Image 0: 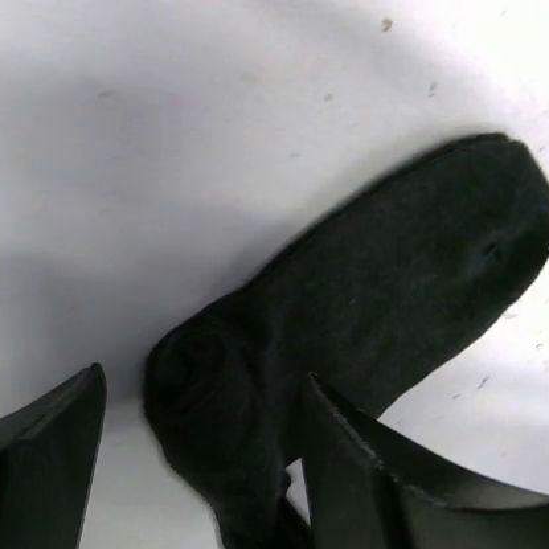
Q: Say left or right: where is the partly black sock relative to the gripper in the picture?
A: right
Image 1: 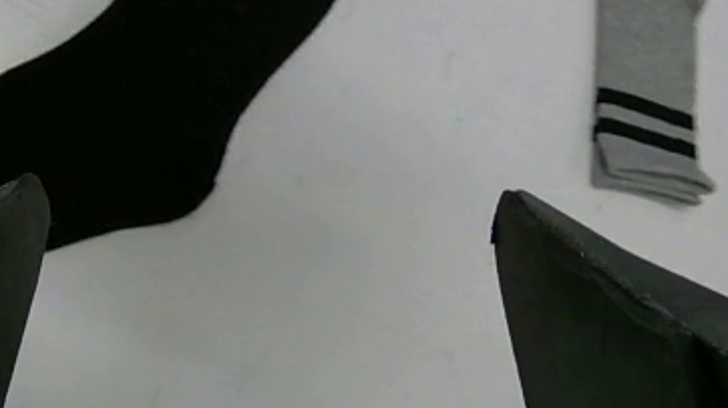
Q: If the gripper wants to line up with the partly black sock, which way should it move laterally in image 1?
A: left
